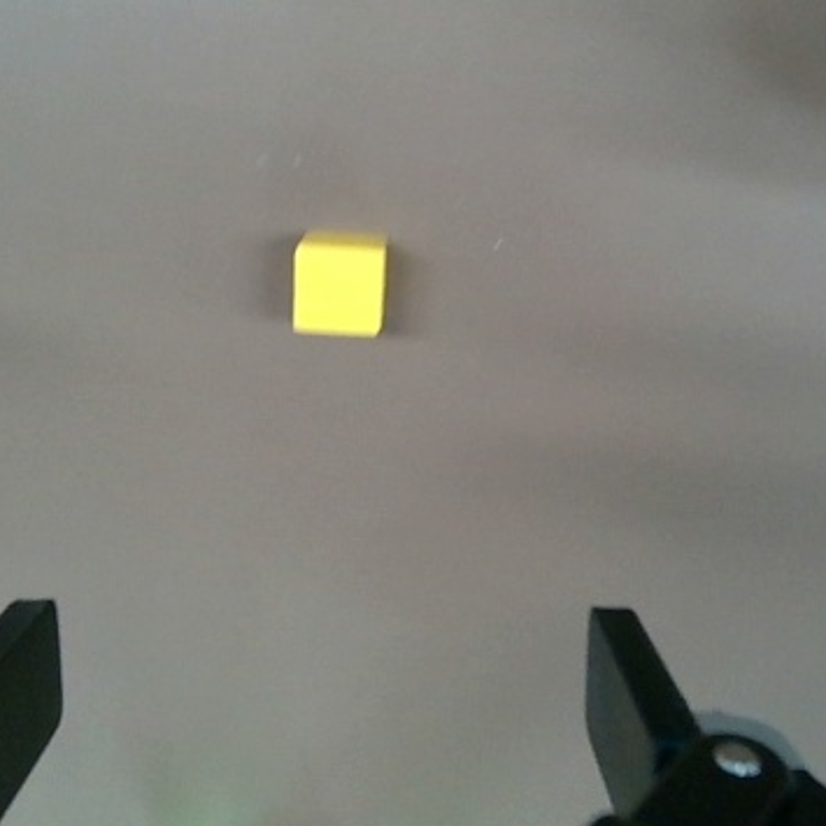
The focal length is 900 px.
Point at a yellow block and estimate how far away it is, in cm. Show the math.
Pixel: (336, 264)
Endpoints: (296, 283), (385, 283)
Size in pixels = 385 − 296 = 89 px
True size ≈ 4.9 cm
Depth = focal length × true size / size in pixels = 900 × 4.9 / 89 = 49.6 cm
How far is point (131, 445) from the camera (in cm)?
58.1
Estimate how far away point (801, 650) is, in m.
0.602
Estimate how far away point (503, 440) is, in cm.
57.2
